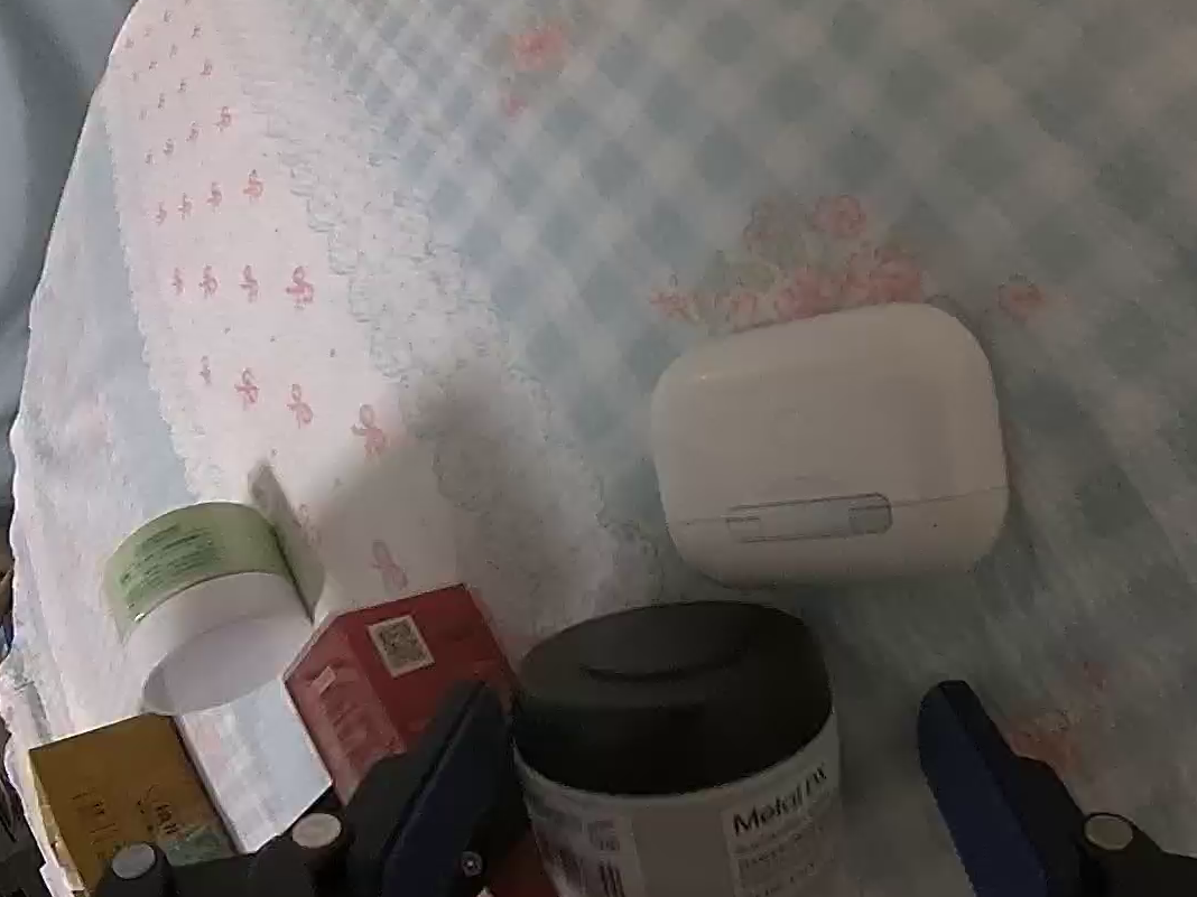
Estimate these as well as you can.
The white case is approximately 6 cm in width.
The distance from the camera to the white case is 10 cm.
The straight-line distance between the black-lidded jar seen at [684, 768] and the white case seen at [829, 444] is 5 cm.
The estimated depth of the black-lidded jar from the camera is 9 cm.
